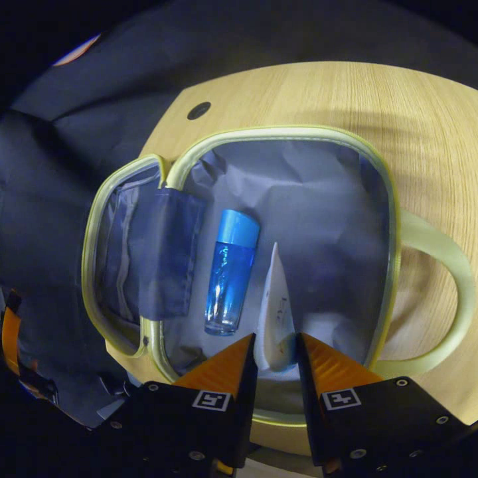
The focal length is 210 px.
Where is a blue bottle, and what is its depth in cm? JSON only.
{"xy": [239, 228], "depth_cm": 20.1}
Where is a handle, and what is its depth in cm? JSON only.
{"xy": [422, 238], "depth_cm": 13.4}
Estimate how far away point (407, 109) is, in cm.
18.2
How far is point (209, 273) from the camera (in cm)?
22.8
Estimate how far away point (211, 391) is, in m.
0.066
